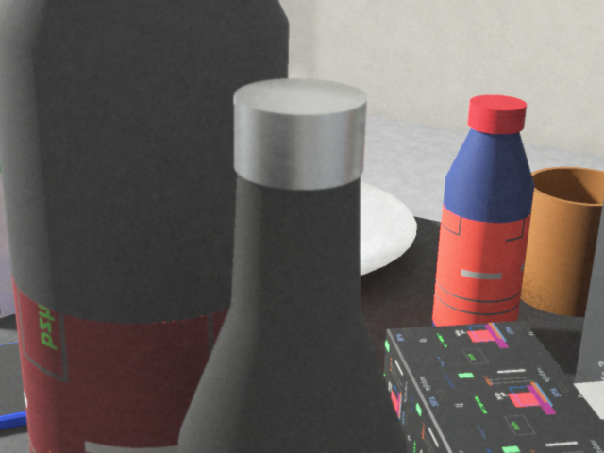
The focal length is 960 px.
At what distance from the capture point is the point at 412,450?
0.398 meters

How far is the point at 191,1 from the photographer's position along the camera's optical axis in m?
0.249

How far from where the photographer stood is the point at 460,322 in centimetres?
54.8

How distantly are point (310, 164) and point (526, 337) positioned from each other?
24.8 cm

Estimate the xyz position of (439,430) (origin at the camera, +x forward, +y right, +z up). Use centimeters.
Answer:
(36.2, 5.1, -7.6)

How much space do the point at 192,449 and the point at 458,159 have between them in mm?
323

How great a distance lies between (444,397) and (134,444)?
0.462 feet

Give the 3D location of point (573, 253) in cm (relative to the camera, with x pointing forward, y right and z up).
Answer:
(59.6, 16.6, -1.6)

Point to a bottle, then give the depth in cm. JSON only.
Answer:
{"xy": [485, 218], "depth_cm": 52.0}

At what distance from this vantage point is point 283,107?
209mm

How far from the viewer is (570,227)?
1.937 ft

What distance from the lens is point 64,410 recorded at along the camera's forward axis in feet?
0.959

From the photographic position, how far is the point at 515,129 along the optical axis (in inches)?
20.16

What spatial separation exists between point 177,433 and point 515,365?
0.171m

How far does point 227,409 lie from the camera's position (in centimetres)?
23.1
